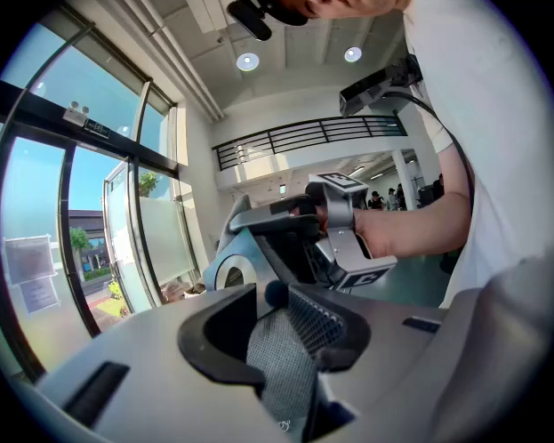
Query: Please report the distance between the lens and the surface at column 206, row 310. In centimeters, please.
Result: 6 centimeters
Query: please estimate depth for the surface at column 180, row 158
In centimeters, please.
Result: 168 centimeters
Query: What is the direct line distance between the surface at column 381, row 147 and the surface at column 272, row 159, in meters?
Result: 2.30 meters
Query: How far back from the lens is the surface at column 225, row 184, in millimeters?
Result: 2380 millimeters
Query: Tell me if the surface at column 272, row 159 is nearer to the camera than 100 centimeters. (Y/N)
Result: N
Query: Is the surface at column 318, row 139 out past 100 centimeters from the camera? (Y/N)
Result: Y
